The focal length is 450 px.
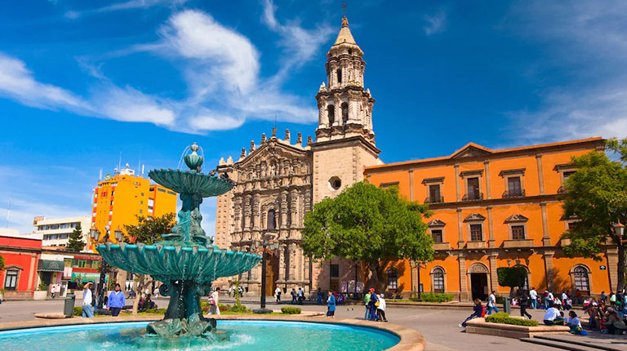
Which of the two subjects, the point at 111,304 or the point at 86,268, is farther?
the point at 86,268

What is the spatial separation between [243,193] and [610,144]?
101 ft

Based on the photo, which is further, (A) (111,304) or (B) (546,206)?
(B) (546,206)

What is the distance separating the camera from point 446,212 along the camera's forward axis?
34750mm

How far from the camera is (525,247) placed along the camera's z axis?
31.2 m

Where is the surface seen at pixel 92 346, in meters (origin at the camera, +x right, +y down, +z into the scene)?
(-4.75, 3.68, 9.67)

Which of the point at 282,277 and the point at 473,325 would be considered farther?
the point at 282,277

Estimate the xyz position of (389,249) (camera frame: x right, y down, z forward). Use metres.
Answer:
(5.04, 4.87, 29.67)

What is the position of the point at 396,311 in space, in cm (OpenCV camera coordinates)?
(450, 738, 2441)

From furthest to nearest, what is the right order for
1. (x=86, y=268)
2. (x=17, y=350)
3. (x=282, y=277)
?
(x=86, y=268), (x=282, y=277), (x=17, y=350)

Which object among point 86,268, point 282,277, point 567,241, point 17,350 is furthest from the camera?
point 86,268

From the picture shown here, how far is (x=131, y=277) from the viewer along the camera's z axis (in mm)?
55750

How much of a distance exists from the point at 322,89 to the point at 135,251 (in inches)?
1326

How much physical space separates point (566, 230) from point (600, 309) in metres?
15.8

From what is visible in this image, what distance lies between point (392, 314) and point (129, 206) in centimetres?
6278

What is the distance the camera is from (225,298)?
38000 millimetres

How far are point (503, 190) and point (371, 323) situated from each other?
2396 centimetres

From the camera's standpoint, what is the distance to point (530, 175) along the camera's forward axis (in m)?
32.6

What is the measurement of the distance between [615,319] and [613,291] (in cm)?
1740

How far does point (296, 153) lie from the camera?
140ft

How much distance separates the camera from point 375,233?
28984 mm

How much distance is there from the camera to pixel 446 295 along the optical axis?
28547 mm

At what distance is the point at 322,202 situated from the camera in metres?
32.0
